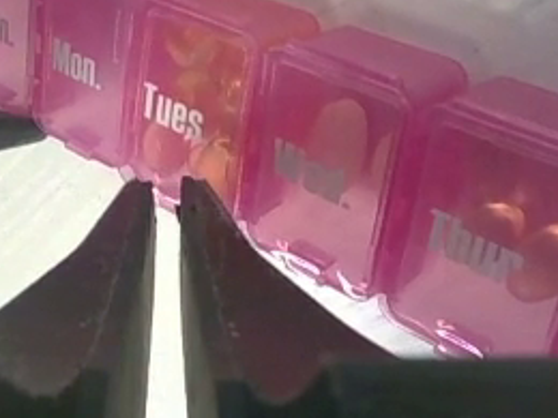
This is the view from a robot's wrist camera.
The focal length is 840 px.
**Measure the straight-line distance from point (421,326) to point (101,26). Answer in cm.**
8.0 cm

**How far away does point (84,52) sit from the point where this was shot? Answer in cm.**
16.2 cm

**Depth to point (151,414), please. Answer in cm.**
22.8 cm

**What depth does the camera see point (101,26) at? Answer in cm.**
15.7 cm

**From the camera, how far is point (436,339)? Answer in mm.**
133 mm

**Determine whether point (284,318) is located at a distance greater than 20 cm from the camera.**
no

